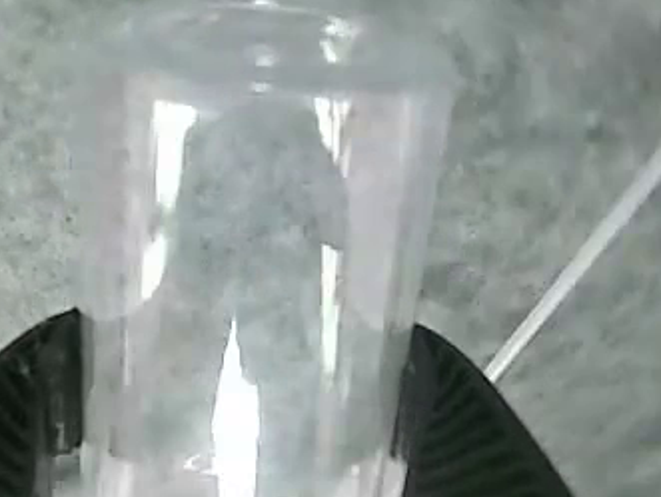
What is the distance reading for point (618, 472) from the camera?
8.98 inches

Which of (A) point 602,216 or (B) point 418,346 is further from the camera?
(A) point 602,216

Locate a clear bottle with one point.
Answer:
(262, 302)

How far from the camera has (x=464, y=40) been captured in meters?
0.16

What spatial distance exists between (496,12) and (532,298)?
0.06 metres

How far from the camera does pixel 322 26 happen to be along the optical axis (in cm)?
15.8

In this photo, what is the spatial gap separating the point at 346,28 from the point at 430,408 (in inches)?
2.83

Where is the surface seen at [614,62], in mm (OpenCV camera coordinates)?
(52, -34, 171)

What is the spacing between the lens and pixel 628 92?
17.4cm

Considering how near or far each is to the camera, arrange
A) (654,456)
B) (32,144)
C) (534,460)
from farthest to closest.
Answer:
1. (654,456)
2. (32,144)
3. (534,460)

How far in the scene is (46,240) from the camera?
17.3 centimetres

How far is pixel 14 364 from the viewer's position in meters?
0.12

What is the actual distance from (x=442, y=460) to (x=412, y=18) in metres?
0.08

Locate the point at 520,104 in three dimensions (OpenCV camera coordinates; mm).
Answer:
(35, -27, 172)

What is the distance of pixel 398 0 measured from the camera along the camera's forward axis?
6.22 inches

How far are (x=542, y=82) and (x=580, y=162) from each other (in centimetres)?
2.0

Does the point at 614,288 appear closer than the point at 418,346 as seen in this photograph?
No

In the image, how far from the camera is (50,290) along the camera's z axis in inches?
7.05
